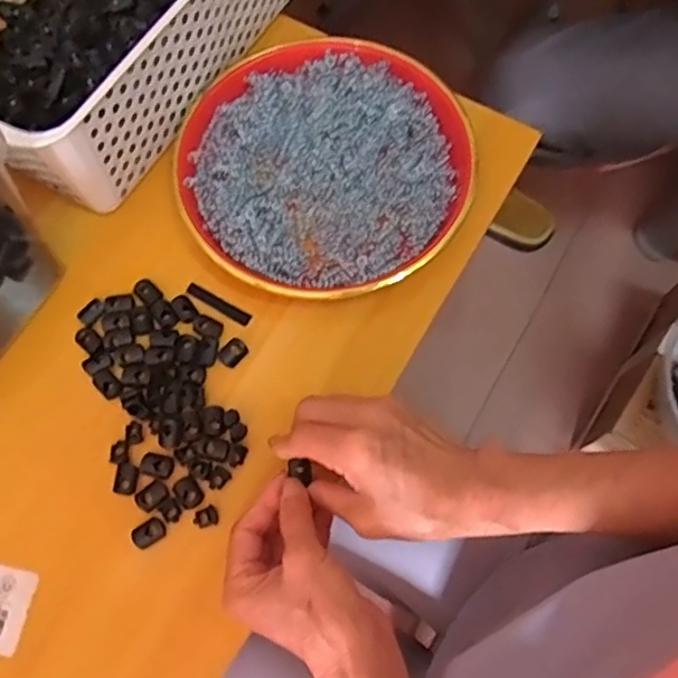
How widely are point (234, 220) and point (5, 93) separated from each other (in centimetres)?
20.1

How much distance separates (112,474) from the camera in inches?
16.69

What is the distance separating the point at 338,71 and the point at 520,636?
0.419 metres

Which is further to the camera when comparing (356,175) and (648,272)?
(648,272)

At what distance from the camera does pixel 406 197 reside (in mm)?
474

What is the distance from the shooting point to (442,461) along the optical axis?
1.145ft

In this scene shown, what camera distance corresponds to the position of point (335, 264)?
462 mm

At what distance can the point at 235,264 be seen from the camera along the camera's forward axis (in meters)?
0.450

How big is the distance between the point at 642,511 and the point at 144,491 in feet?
0.979

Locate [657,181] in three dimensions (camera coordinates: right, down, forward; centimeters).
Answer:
(46.6, -23.0, 93.6)

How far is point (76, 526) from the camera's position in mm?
414

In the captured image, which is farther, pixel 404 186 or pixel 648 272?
pixel 648 272

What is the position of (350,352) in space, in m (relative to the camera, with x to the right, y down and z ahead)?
(0.008, 0.010, 0.450)

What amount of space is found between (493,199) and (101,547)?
14.52 inches

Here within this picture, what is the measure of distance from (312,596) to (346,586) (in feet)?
0.060

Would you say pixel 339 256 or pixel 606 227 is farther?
pixel 606 227

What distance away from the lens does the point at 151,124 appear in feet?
1.535

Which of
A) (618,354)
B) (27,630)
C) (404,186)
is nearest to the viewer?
(27,630)

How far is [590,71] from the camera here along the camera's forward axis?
0.656 m

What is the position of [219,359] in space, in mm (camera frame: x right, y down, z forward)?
(-84, 15, 448)

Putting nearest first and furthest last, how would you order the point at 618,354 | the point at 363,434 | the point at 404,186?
the point at 363,434 → the point at 404,186 → the point at 618,354

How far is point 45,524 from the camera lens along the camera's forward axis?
16.38 inches

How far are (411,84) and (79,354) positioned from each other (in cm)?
32.2
